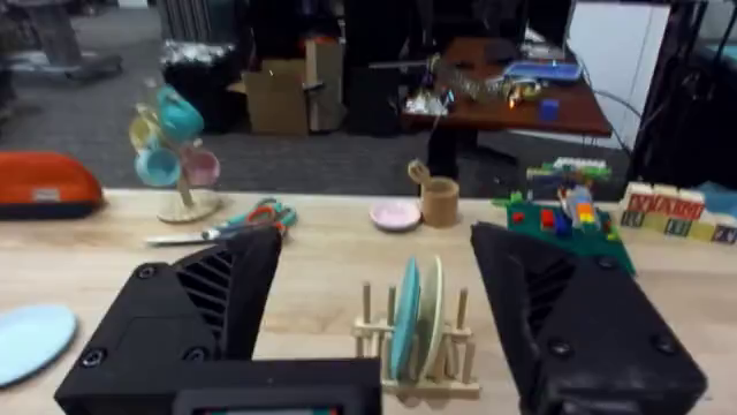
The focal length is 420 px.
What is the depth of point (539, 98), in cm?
154.2
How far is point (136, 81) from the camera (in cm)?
488.9
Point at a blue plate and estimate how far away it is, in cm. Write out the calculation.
Position in the image: (405, 321)
Edge pixels: (395, 379), (416, 264)
Apparent span = sqrt((416 - 395)^2 + (379 - 264)^2) = 117 px
Physical span: about 10.2 cm
Distance = focal length * physical span / apparent span = 420 * 10.2 / 117 = 36.6 cm
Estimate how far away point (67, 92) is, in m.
4.489
